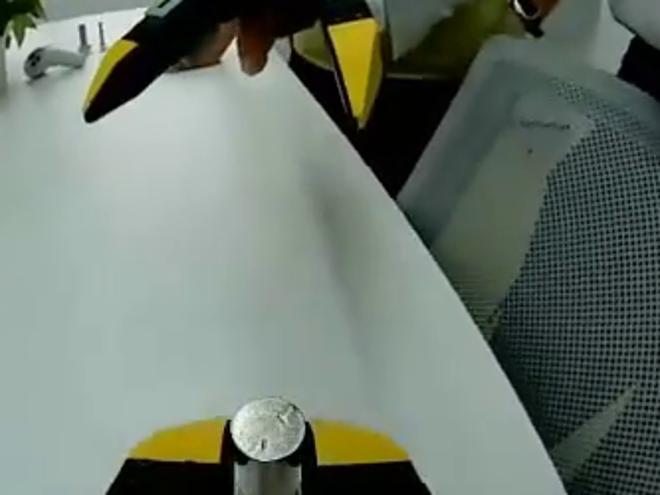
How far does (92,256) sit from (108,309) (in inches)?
2.16

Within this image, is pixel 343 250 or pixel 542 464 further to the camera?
pixel 343 250

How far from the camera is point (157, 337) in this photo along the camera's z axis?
20.6 cm

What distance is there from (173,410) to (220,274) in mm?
97

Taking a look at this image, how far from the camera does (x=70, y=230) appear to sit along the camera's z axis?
26.5cm

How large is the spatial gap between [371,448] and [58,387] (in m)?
0.17

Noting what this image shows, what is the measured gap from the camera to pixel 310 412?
0.604ft

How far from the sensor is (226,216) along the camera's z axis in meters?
0.30

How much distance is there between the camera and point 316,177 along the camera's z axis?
1.157 ft

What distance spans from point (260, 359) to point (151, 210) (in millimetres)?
159

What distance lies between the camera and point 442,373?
209mm

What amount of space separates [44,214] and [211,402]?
220mm

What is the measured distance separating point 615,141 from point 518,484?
7.74 inches

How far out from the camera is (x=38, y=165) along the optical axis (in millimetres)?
340

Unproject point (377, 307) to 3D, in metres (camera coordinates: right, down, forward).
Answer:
(0.028, 0.035, 0.242)

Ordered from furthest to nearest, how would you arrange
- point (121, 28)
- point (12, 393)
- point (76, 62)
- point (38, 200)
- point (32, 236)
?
1. point (121, 28)
2. point (76, 62)
3. point (38, 200)
4. point (32, 236)
5. point (12, 393)

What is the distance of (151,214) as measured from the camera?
0.952ft

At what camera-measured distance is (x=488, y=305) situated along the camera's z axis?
0.889 ft

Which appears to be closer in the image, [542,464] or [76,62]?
[542,464]

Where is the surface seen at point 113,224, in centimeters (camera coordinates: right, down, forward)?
(-15.7, -1.6, 27.7)

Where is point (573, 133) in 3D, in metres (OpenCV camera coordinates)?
(0.159, -0.070, 0.229)

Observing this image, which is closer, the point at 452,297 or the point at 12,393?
the point at 12,393

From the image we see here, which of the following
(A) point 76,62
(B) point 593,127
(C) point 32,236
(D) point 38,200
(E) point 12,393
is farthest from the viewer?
(A) point 76,62
